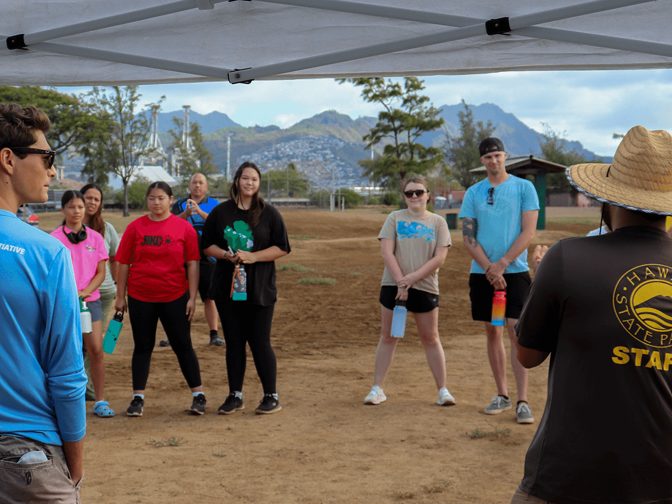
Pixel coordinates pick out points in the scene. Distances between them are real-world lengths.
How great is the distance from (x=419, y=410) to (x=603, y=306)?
4370 millimetres

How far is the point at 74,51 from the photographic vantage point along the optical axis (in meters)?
3.57

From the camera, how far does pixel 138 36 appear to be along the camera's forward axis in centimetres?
363

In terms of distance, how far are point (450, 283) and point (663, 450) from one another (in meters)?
13.7

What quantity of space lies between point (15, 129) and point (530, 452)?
183 cm

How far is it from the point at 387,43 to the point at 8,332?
2.28 metres

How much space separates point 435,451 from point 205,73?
317 centimetres

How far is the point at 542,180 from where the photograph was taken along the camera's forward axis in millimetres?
32804

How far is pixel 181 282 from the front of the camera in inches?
231

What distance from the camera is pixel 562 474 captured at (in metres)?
2.12

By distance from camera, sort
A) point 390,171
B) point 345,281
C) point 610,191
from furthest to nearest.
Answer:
point 390,171 → point 345,281 → point 610,191

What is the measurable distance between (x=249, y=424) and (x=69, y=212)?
2.27 metres

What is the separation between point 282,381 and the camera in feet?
24.5

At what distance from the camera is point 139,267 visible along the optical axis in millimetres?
5863

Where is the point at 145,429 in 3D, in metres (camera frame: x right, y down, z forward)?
(-1.56, 1.45, 5.74)

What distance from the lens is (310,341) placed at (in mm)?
9760

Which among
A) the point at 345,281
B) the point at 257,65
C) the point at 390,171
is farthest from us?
the point at 390,171

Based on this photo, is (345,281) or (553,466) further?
(345,281)

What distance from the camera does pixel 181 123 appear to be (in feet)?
256

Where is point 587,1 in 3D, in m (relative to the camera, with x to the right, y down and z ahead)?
(1.16, -1.16, 3.28)

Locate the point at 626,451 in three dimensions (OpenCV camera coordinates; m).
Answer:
(0.85, 0.58, 2.10)

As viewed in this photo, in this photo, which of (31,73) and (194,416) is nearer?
(31,73)

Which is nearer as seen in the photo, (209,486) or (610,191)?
(610,191)
